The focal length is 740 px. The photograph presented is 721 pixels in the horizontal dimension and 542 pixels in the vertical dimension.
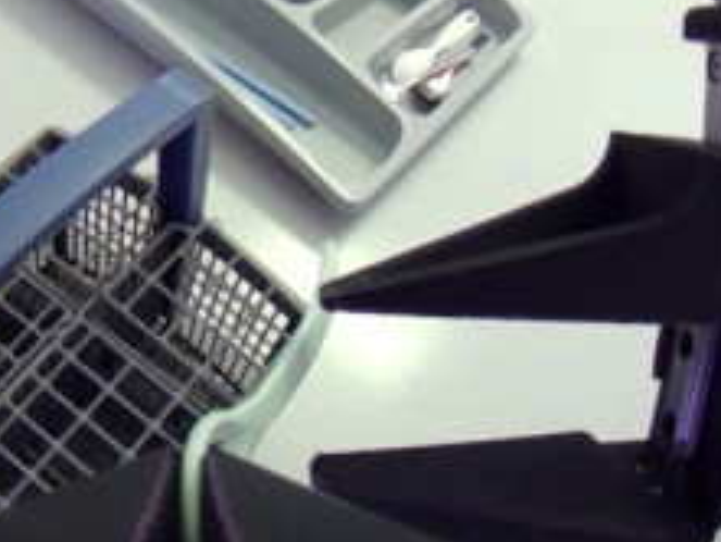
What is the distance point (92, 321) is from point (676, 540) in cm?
21.6

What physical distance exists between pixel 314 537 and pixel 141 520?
1.8 centimetres

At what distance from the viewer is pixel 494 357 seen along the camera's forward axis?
1.520 ft

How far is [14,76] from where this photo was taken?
452 millimetres

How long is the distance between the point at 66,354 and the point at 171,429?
0.158 feet

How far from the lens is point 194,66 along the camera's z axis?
44.7 cm

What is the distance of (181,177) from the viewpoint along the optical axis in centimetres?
26.8

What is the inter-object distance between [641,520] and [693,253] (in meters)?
0.061

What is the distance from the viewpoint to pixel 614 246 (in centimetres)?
12.6

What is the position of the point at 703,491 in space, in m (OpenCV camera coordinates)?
(0.080, 0.048, 0.151)

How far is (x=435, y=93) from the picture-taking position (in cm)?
54.5

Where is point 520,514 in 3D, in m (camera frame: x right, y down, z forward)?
(0.036, 0.050, 0.149)

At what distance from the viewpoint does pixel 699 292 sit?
0.127 metres

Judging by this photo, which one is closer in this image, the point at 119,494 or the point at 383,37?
the point at 119,494

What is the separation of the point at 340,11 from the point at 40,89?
0.228 m

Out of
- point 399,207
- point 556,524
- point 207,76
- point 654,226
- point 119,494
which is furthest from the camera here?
point 399,207

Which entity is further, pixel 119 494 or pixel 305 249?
pixel 305 249

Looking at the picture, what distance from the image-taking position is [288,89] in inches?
20.16

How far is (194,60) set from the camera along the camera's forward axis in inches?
17.41

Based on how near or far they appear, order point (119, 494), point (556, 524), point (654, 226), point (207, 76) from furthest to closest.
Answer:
point (207, 76)
point (556, 524)
point (654, 226)
point (119, 494)

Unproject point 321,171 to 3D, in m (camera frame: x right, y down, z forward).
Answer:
(-0.023, -0.060, 0.444)

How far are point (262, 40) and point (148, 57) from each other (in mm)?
83

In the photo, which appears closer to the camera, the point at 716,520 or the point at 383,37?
the point at 716,520
